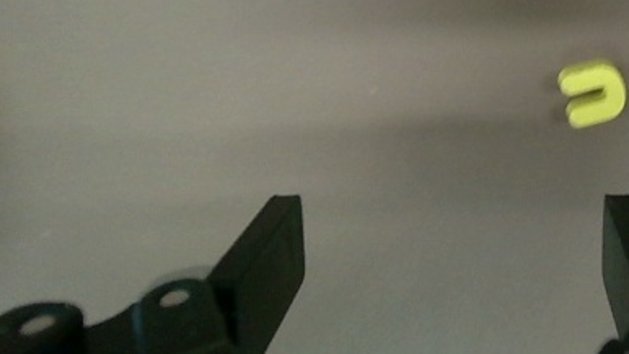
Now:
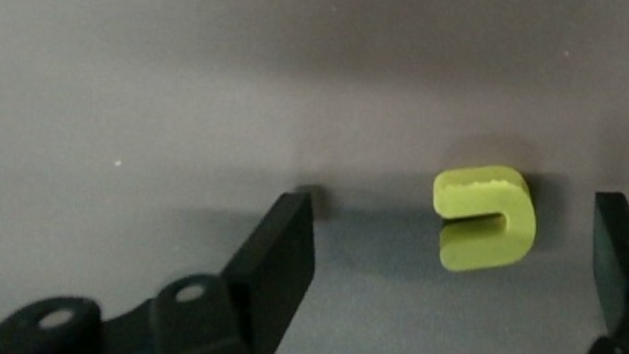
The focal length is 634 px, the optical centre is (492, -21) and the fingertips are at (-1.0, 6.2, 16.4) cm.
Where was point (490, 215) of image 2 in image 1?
[596, 90]
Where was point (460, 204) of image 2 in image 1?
[577, 85]
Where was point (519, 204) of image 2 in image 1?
[613, 81]
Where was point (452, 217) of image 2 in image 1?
[573, 95]
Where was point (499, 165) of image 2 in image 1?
[599, 59]
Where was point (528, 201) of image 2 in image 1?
[619, 79]
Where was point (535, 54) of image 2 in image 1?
out of view
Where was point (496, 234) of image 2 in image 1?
[601, 101]
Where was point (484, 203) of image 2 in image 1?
[592, 82]
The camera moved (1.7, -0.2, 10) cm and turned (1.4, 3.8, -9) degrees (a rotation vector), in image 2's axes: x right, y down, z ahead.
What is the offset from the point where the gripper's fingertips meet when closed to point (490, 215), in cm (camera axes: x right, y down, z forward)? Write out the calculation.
Same point in image 1: (596, 90)
Lens distortion: small
Without the rotation = (596, 90) rotated by (-1.4, -3.8, 9) degrees = (534, 117)
Parallax in y = 117 - 215 = -98 px
Pixels from centre = 117 - (-21) = 138 px
Depth = (focal length × move down - pixels from centre × move ahead) / parallax = (634 × (-0.2) - 138 × 10) / (-98) = (-126.8 - 1380) / (-98) = -1506.8 / (-98) = 15.4 cm
Right of the camera = (x - centre x) × depth / focal length = (490 - 492) × 15.4 / 634 = 0.0 cm
Down from the camera = (y - centre y) × depth / focal length = (215 - (-21)) × 15.4 / 634 = 5.7 cm
Offset = (right, down, depth) - fingertips = (0.0, 5.7, 15.4) - (-1.0, 6.2, 16.4) = (1.0, -0.5, -1.0) cm
Is that point where the fingertips would close? yes
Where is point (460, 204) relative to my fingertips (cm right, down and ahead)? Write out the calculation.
Same point in image 1: (577, 85)
Lens distortion: small
Without the rotation = (577, 85) rotated by (-1.4, -3.8, 9) degrees = (516, 109)
Parallax in y = 109 - 204 = -95 px
Pixels from centre = 109 - (-21) = 130 px
Depth = (focal length × move down - pixels from centre × move ahead) / parallax = (634 × (-0.2) - 130 × 10) / (-95) = (-126.8 - 1300) / (-95) = -1426.8 / (-95) = 15.0 cm
Right of the camera = (x - centre x) × depth / focal length = (460 - 492) × 15.0 / 634 = -0.8 cm
Down from the camera = (y - centre y) × depth / focal length = (204 - (-21)) × 15.0 / 634 = 5.3 cm
Offset = (right, down, depth) - fingertips = (-0.8, 5.3, 15.0) - (-1.0, 6.2, 16.4) = (0.2, -0.9, -1.4) cm
Is that point where the fingertips would close? yes
